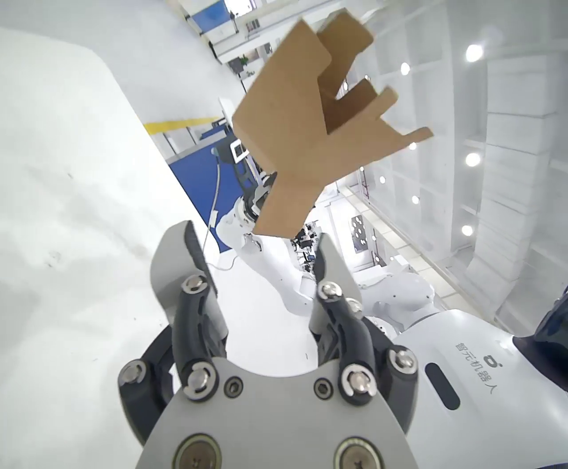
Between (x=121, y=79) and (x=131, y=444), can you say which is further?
(x=121, y=79)

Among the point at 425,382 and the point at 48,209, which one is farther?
the point at 425,382

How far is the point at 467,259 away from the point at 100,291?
403.29 inches

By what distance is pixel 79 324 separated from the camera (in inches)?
9.80

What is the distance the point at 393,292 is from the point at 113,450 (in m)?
0.575

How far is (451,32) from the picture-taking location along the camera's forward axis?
4667 millimetres

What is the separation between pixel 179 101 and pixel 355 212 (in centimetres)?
786.2

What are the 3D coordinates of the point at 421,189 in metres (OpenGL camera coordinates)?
(5.572, 1.926, -7.956)

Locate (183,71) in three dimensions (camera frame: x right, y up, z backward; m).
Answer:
(-1.445, 2.620, -3.156)

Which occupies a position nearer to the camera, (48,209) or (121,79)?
(48,209)

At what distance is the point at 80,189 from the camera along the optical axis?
310 millimetres

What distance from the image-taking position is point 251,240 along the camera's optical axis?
0.441 m

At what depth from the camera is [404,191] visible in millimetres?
8641

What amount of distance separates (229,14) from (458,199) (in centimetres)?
879.4

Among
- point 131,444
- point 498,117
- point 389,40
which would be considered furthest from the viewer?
point 389,40

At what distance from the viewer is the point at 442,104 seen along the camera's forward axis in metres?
5.920

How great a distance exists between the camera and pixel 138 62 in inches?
76.98

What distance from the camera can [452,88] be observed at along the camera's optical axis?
17.870 feet

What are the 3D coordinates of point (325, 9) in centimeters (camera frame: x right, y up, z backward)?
(140.5, 654.0, -557.4)

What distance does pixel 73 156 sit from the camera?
31.4cm

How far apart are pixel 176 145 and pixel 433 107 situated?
774.8 centimetres

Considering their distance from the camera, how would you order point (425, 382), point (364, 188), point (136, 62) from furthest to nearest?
point (364, 188)
point (136, 62)
point (425, 382)

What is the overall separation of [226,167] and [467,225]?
9.535 metres
